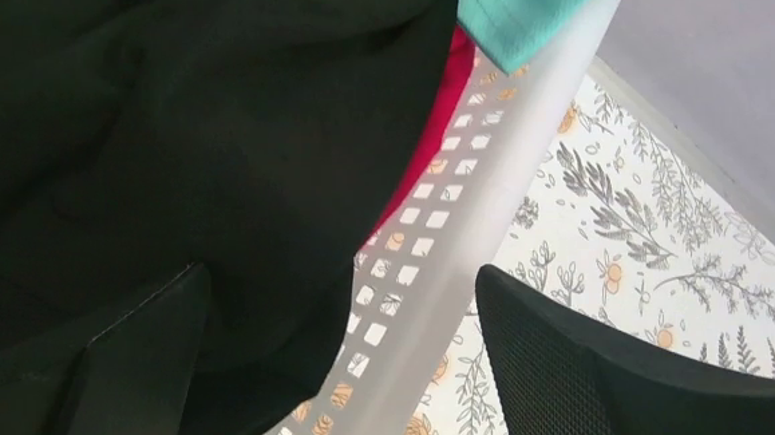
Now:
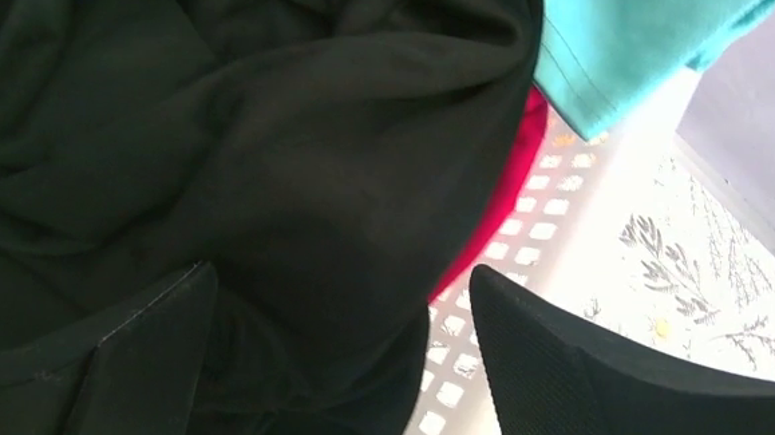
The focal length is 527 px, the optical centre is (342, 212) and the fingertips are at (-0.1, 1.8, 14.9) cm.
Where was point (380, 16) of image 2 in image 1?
out of view
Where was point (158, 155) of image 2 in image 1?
[57, 106]
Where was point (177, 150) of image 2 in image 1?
[77, 100]
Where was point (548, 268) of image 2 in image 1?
[471, 204]
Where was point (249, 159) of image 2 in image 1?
[161, 109]
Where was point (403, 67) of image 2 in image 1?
[311, 8]
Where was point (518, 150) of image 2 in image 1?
[444, 91]
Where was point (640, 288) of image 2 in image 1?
[591, 234]
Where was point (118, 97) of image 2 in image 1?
[14, 48]
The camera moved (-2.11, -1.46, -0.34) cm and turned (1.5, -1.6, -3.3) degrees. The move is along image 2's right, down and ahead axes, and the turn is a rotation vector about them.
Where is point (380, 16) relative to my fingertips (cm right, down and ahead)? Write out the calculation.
Match in image 1: out of view, so can't triangulate
Estimated depth ≈ 17.9 cm
Right of the camera = (x − centre x) × depth ÷ focal length = (380 − 342) × 17.9 ÷ 527 = 1.3 cm
Down from the camera = (y − centre y) × depth ÷ focal length = (16 − 212) × 17.9 ÷ 527 = -6.7 cm
From the fingertips = (right, down, depth) − fingertips = (1.3, -6.7, 17.9) − (-0.1, 1.8, 14.9) = (1.4, -8.5, 3.0) cm
Between the fingers? no
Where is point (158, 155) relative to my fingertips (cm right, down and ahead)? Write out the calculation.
Match in image 1: (57, 106)
Lens distortion: small
Without the rotation = (57, 106) rotated by (-1.5, 1.6, 3.3) degrees = (83, 106)
Disparity in x = 83 − 158 = -75 px
Pixels from centre = 83 − 342 = -259 px
Depth = (focal length × move right − pixels from centre × move ahead) ÷ disparity = (527 × (-2.11) − (-259) × (-0.34)) ÷ (-75) = (-1111.97 − 88.06) ÷ (-75) = -1200.03 ÷ (-75) = 16.0 cm
Right of the camera = (x − centre x) × depth ÷ focal length = (158 − 342) × 16.0 ÷ 527 = -5.6 cm
Down from the camera = (y − centre y) × depth ÷ focal length = (155 − 212) × 16.0 ÷ 527 = -1.7 cm
From the fingertips = (right, down, depth) − fingertips = (-5.6, -1.7, 16.0) − (-0.1, 1.8, 14.9) = (-5.5, -3.5, 1.1) cm
Between the fingers? no
